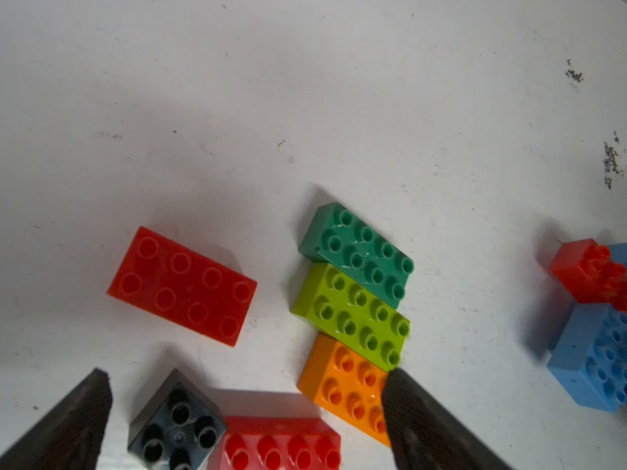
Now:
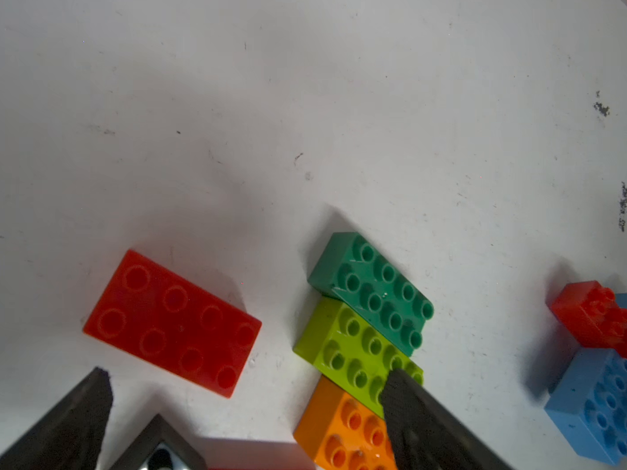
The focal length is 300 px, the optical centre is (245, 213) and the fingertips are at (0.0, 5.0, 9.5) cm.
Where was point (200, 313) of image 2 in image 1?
[202, 274]
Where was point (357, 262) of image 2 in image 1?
[338, 227]
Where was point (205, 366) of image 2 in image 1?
[210, 317]
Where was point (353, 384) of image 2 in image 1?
[343, 332]
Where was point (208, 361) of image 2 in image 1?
[212, 313]
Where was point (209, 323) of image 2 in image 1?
[211, 282]
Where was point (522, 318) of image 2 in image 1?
[511, 275]
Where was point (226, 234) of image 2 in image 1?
[222, 213]
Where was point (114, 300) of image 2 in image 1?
[131, 265]
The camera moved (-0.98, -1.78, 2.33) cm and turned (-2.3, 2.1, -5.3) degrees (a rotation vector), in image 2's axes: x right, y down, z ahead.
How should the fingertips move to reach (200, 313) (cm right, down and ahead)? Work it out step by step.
Match in image 1: (202, 274)
Lens distortion: small
Corrected for the turn = (202, 274) rotated by (2.3, -2.1, 5.3) degrees = (186, 257)
Shift in y = 257 - 313 = -56 px
Pixels from centre = 257 - 213 = 44 px
Depth = (focal length * move down - pixels from centre * move ahead) / shift = (300 * (-1.78) - 44 * 2.33) / (-56) = (-534 - 102.52) / (-56) = -636.52 / (-56) = 11.4 cm
Right of the camera ~ -1.7 cm
Down from the camera ~ 3.6 cm
Offset = (right, down, depth) - fingertips = (-1.7, 3.6, 11.4) - (0.0, 5.0, 9.5) = (-1.7, -1.4, 1.9) cm
Would closing now pinch that exact spot? no
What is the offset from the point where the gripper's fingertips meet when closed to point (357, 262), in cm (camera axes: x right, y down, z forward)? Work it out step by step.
Match in image 1: (338, 227)
Lens distortion: small
Corrected for the turn = (338, 227) rotated by (2.3, -2.1, 5.3) degrees = (325, 223)
Shift in y = 223 - 262 = -39 px
Pixels from centre = 223 - 213 = 10 px
Depth = (focal length * move down - pixels from centre * move ahead) / shift = (300 * (-1.78) - 10 * 2.33) / (-39) = (-534 - 23.3) / (-39) = -557.3 / (-39) = 14.3 cm
Right of the camera = (x - centre x) * depth / focal length = (357 - 245) * 14.3 / 300 = 5.3 cm
Down from the camera = (y - centre y) * depth / focal length = (262 - 213) * 14.3 / 300 = 2.3 cm
Offset = (right, down, depth) - fingertips = (5.3, 2.3, 14.3) - (0.0, 5.0, 9.5) = (5.3, -2.7, 4.8) cm
Would closing now pinch that exact spot? no
